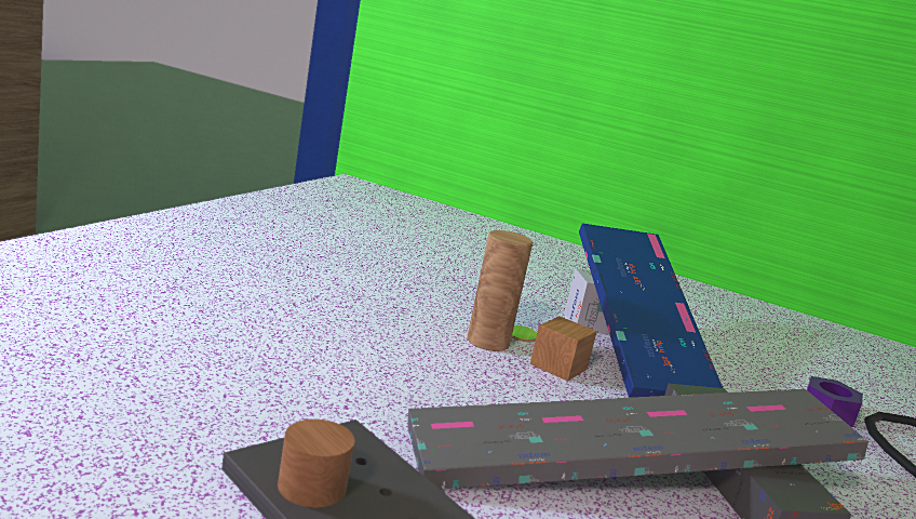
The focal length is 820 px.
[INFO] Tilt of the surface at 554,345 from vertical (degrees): 0°
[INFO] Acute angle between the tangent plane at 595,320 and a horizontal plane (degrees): 90°
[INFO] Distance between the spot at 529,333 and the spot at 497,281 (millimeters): 66 mm
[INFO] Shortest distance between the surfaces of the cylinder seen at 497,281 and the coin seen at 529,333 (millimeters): 7 mm
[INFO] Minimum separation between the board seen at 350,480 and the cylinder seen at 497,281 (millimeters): 144 mm
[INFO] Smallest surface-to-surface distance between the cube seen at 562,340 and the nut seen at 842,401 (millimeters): 141 mm
